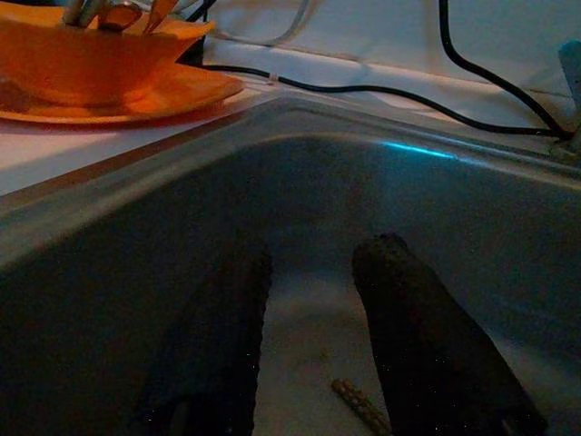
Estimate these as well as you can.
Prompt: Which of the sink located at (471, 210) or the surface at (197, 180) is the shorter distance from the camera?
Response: Comparing how far the sink located at (471, 210) and the surface at (197, 180) are from the camera, the nearer is the surface at (197, 180).

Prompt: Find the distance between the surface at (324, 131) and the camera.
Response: As far as I can tell, the surface at (324, 131) is 0.294 meters from the camera.

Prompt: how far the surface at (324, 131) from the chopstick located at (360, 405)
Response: The real-world distance between the surface at (324, 131) and the chopstick located at (360, 405) is approximately 0.214 meters.

